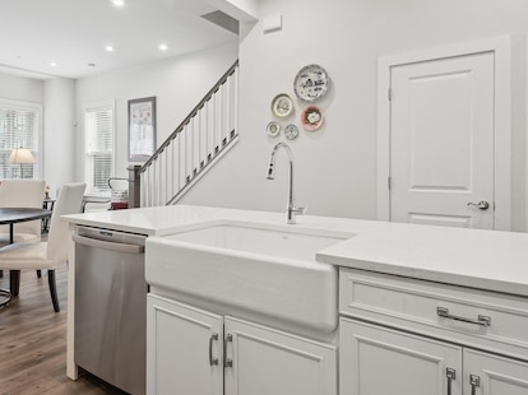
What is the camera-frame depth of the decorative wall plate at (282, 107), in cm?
373.6
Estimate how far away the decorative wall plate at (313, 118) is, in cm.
357.3
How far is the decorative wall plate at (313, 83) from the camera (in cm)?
355.7
